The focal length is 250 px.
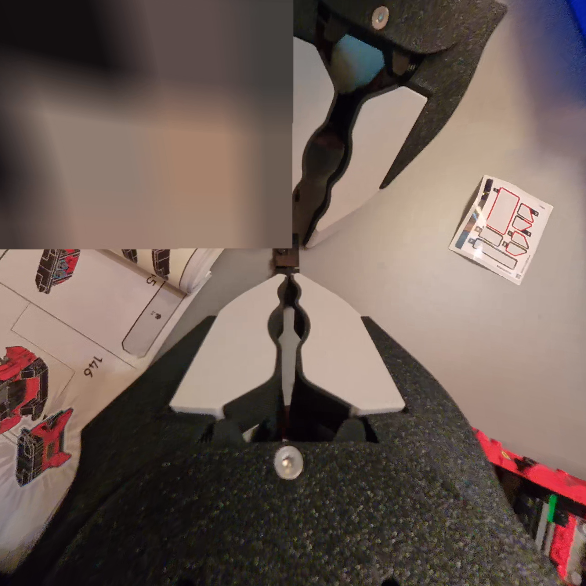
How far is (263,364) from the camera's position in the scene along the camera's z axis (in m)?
0.07

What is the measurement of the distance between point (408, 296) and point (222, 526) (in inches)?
6.13

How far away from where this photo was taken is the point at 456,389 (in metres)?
0.15

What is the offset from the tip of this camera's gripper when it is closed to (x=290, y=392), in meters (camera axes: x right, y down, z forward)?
(0.000, 0.070, 0.009)

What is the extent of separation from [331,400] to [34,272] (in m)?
0.20

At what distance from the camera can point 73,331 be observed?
0.15 meters

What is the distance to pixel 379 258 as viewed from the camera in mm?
168

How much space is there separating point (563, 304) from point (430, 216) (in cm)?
10.5

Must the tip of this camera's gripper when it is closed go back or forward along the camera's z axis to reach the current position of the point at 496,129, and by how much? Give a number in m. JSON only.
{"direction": "forward", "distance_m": 0.041}

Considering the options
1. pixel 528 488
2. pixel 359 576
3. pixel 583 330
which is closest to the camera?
pixel 359 576

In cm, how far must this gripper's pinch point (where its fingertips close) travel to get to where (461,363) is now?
12.3

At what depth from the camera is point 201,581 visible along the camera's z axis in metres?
0.04

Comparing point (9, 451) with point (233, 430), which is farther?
point (9, 451)

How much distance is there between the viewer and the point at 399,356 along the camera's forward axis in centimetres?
7.9

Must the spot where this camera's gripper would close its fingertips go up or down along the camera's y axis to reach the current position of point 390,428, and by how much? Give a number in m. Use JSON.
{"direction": "down", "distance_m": 0.042}

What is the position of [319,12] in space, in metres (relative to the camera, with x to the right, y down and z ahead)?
(0.010, -0.111, 0.097)

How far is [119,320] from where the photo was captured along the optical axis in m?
0.15

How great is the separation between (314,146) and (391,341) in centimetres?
15.6

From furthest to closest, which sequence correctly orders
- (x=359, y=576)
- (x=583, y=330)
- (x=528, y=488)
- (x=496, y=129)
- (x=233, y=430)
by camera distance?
(x=496, y=129) > (x=583, y=330) > (x=528, y=488) > (x=233, y=430) > (x=359, y=576)

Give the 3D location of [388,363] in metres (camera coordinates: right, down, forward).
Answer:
(0.030, 0.022, 0.076)

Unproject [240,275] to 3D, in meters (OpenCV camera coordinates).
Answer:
(-0.035, -0.012, 0.163)

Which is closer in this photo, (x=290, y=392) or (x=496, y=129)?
(x=290, y=392)

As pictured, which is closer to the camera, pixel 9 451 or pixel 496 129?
pixel 9 451

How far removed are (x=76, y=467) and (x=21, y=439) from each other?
1.48 inches

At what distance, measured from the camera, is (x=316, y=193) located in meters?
0.17

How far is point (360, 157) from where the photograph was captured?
12.3 cm

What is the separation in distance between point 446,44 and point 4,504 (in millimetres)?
311
